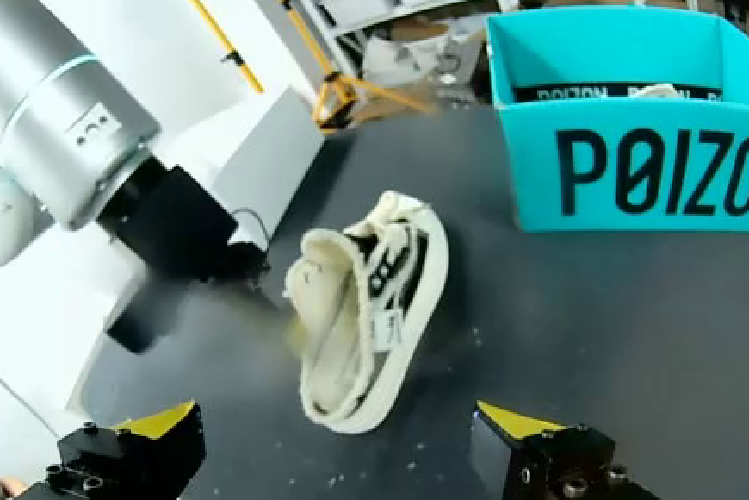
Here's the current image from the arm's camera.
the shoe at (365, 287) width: 13.9 cm
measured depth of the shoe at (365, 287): 29.0 cm
